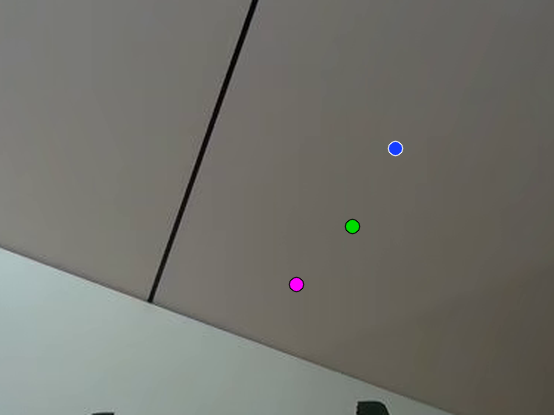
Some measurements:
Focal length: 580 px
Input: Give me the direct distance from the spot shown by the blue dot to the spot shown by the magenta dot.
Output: Around 14.3 cm
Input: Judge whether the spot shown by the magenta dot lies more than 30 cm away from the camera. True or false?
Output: True
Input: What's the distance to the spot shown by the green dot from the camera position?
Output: Around 48.1 cm
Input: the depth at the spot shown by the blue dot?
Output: Around 45.3 cm
